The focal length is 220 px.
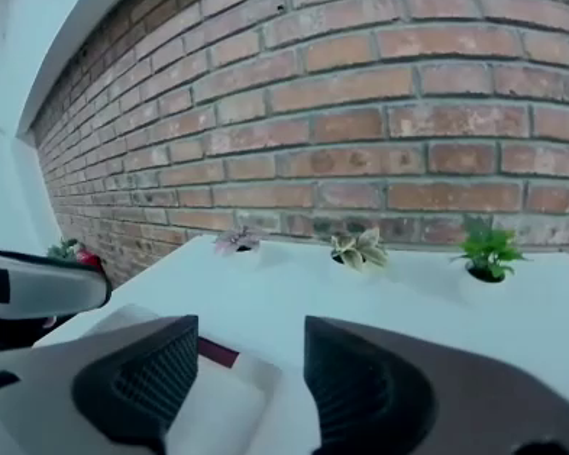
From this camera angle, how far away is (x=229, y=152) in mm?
414

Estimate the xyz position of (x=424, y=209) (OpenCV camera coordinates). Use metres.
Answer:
(0.226, -0.026, 0.329)

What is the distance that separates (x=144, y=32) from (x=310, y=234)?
0.632m

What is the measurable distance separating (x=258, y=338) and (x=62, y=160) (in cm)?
129.2

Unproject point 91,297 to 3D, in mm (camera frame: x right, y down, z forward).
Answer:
(-113, 45, 99)

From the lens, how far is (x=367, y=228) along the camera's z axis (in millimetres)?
376

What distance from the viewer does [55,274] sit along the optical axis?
82mm

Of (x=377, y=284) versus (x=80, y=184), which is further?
(x=80, y=184)

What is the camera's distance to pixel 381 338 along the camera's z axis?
2.90 inches

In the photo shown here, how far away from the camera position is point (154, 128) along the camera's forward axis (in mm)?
454

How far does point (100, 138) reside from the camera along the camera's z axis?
0.554 metres

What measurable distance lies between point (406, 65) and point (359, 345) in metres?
0.361

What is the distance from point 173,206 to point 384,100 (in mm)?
529

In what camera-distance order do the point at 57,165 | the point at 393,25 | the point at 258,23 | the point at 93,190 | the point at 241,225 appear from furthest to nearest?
the point at 57,165 → the point at 93,190 → the point at 241,225 → the point at 258,23 → the point at 393,25

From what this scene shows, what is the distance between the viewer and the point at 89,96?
504 millimetres

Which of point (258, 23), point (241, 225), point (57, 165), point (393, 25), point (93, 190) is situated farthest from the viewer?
point (57, 165)

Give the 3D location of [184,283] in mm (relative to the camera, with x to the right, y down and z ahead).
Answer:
(-166, 97, 341)

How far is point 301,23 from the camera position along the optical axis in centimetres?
27.1

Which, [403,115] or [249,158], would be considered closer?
[403,115]

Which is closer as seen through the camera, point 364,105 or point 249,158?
point 364,105

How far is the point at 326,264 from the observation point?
357 mm

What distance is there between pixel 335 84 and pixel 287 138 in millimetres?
117

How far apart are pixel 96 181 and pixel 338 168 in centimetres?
88.5
